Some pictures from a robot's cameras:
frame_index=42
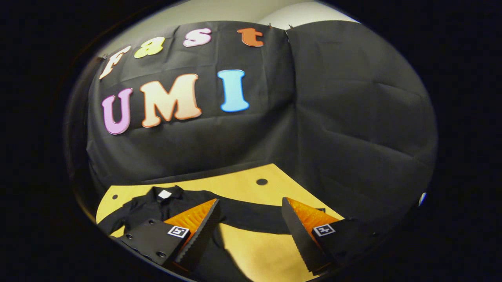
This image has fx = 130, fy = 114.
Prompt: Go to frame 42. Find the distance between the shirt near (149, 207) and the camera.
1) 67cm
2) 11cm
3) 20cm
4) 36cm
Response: 4

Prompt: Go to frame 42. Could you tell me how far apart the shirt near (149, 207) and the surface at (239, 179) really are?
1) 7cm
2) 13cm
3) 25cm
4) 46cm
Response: 4

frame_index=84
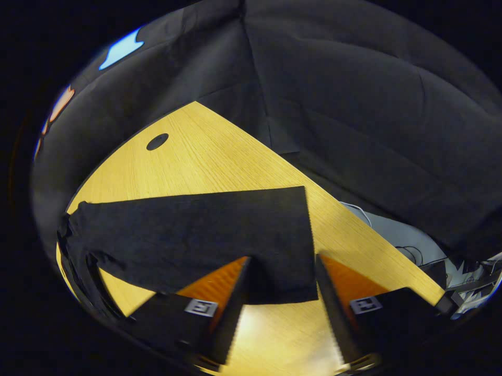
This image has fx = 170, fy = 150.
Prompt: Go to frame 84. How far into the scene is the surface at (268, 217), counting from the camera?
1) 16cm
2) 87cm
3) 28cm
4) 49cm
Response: 1

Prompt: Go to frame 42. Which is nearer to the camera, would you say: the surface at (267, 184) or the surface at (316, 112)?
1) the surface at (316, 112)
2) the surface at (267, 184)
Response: 2

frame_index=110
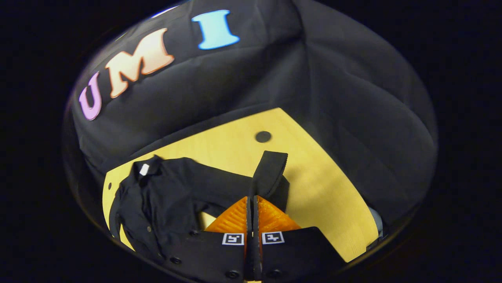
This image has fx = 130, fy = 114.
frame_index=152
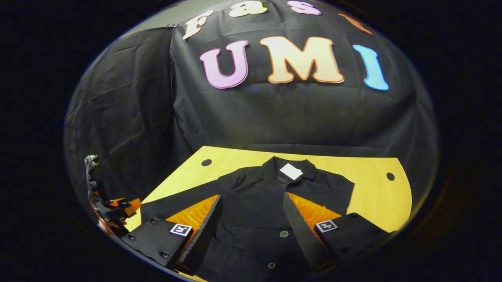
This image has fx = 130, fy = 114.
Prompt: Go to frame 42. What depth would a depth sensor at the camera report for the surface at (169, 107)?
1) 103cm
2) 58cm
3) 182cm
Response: 2

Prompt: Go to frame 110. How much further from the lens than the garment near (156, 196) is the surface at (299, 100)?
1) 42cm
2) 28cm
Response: 1

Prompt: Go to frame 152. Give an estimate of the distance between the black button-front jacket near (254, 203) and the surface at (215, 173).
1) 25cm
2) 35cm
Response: 1

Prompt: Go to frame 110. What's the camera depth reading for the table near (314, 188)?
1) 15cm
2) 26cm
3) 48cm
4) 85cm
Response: 2

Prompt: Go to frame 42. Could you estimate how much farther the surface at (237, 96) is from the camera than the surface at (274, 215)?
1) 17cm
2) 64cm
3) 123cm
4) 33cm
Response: 4

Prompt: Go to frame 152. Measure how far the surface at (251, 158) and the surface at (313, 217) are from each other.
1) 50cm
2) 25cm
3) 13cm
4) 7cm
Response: 1

